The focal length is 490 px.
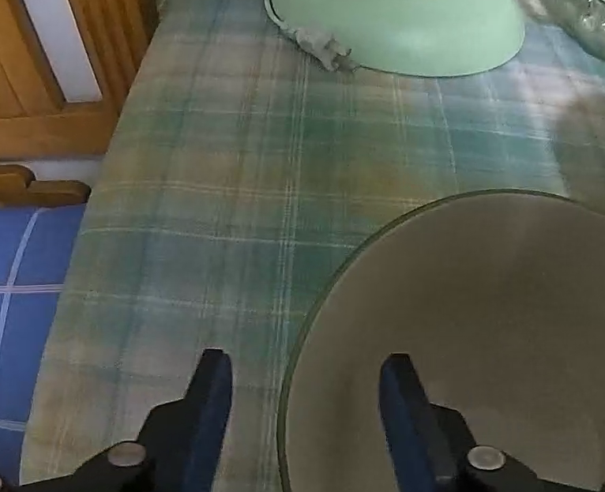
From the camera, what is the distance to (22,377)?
1.446ft

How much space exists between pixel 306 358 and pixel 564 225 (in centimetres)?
8.1

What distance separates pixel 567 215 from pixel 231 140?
156 mm

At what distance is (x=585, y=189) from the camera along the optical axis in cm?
21.6

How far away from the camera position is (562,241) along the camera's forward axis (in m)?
0.124

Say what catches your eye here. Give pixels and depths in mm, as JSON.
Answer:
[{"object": "big bowl", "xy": [519, 335], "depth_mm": 137}]

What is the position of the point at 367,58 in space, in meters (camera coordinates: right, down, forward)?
(0.036, -0.105, 0.255)

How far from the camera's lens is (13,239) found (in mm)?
530

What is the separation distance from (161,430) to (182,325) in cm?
9.5

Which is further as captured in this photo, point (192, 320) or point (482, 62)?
point (482, 62)

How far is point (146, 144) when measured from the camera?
22.4 centimetres

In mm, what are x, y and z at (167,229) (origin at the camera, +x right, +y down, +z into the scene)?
(-57, -7, 200)

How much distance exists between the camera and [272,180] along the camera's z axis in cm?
21.4

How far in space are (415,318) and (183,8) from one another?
0.263 metres

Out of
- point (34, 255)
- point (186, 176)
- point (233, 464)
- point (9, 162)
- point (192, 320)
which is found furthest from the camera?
point (9, 162)

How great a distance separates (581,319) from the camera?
0.129m

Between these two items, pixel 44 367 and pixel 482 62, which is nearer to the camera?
pixel 44 367

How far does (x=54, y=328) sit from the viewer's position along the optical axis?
17.6cm
